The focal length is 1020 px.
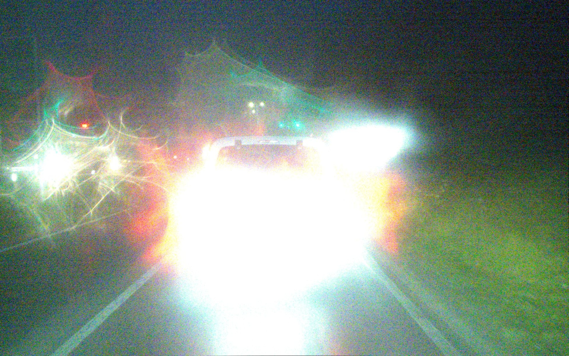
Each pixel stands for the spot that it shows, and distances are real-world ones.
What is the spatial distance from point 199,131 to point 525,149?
11.6m

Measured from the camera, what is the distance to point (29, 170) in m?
42.5

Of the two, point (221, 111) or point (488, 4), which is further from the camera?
point (488, 4)

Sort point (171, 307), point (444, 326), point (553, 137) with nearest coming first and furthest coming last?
point (444, 326) < point (171, 307) < point (553, 137)

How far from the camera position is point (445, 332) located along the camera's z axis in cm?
890

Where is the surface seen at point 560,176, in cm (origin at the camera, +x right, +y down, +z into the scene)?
(509, 3, 1860)

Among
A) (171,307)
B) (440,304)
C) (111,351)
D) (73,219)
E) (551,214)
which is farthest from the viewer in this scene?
(73,219)

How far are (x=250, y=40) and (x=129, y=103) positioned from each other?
1503 mm

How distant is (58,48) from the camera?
30.6 meters

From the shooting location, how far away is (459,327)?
8.98m

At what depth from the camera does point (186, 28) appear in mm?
11133

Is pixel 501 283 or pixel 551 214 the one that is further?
pixel 551 214

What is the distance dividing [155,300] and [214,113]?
213 cm

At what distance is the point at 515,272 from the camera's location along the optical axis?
1143 centimetres

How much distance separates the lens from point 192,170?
1121 cm

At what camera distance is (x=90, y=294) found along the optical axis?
36.5 ft

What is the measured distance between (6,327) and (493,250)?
21.9ft

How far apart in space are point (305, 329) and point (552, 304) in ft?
9.42

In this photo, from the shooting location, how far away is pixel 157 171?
1120 cm

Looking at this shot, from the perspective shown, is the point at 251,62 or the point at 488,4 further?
the point at 488,4

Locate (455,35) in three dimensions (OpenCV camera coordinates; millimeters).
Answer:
(6856, -5456, 40263)

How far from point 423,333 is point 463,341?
854mm

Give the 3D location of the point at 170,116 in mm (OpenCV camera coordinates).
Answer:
(-1239, -630, 11183)
